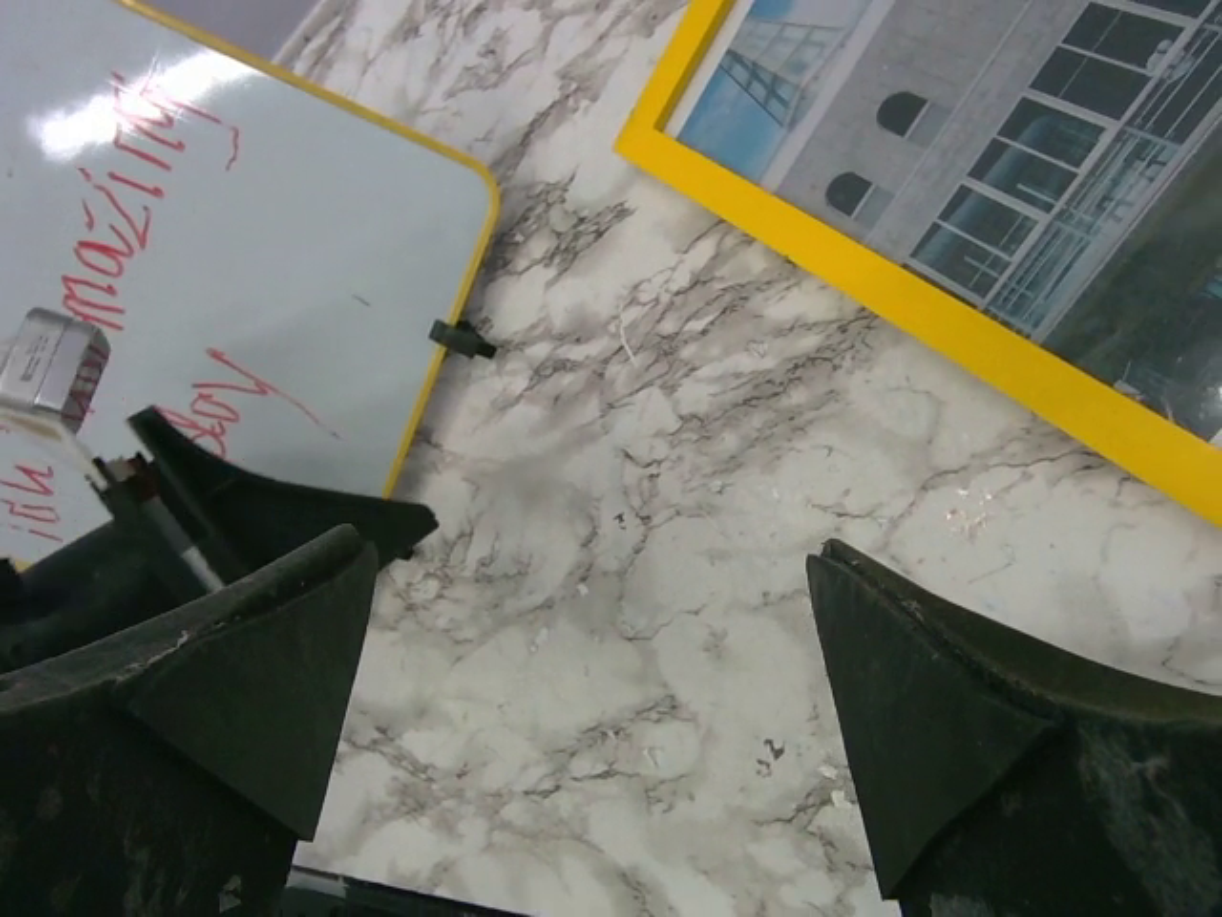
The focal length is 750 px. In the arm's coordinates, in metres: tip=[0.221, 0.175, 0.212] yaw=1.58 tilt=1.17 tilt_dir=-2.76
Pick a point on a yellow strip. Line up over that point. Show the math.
Yellow strip: at (1110, 421)
Where the gripper would land: (929, 569)
Gap right in the image ≈ 0.069 m
Gap up in the image ≈ 0.046 m
Image right, in the arm's axes = (cos(yaw), sin(yaw)) = (cos(1.58), sin(1.58)) = (-0.009, 1.000)
Image up, in the arm's axes = (-sin(yaw), cos(yaw)) = (-1.000, -0.009)
Move = gap right * image right + gap up * image up = 0.069 * (-0.009, 1.000) + 0.046 * (-1.000, -0.009) = (-0.047, 0.069) m
Goal = tip + move = (0.221, 0.175) + (-0.047, 0.069) = (0.174, 0.244) m
Length of the move = sqrt((-0.047)^2 + 0.069^2) = 0.083 m
Lined up before moving (within 0.02 m)? 0.083 >= 0.02, so no
